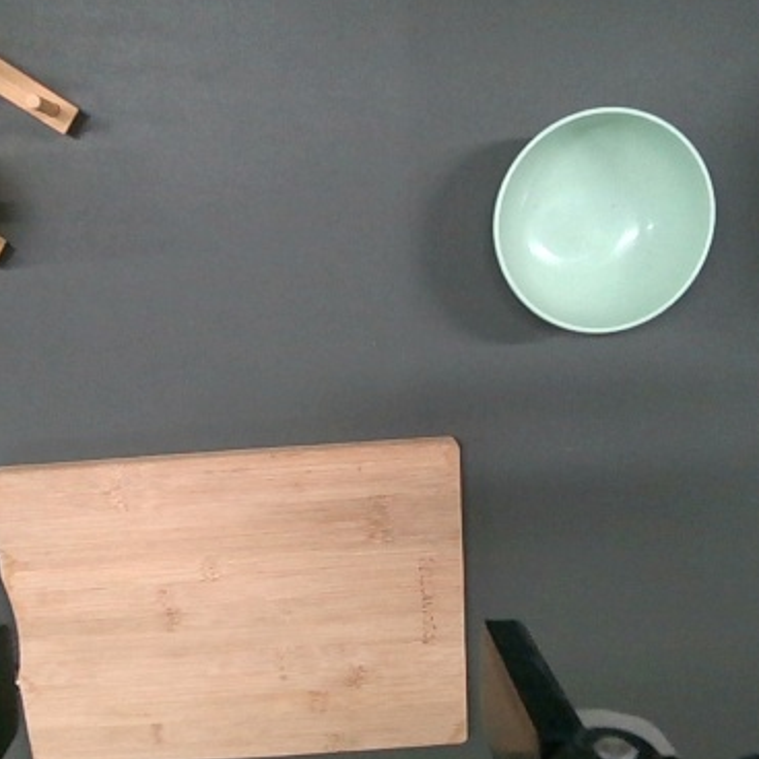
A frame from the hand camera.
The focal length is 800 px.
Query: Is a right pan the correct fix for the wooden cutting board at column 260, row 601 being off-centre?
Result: no
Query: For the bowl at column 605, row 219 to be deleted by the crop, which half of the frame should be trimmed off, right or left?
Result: right
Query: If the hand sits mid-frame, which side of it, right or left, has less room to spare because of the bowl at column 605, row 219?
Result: right
